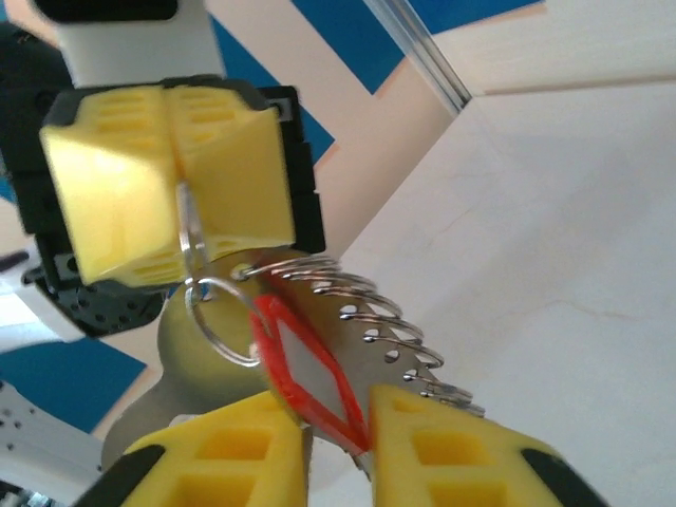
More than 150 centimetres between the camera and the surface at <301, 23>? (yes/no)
no

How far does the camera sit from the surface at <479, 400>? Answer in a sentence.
Looking through the camera, the surface at <479, 400> is about 40.5 centimetres away.

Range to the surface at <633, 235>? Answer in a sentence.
Measured from the camera, the surface at <633, 235> is 39.5 centimetres away.

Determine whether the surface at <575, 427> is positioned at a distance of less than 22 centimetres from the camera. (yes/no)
no

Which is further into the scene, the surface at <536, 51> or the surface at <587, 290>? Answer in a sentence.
For the surface at <536, 51> versus the surface at <587, 290>, the deeper object is the surface at <536, 51>.

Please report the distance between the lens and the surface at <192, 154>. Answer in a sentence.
The surface at <192, 154> appears at a camera distance of 7.6 centimetres.

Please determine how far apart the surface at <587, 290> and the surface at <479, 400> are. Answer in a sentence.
Measured point to point, the surface at <587, 290> and the surface at <479, 400> are 14.9 centimetres apart.

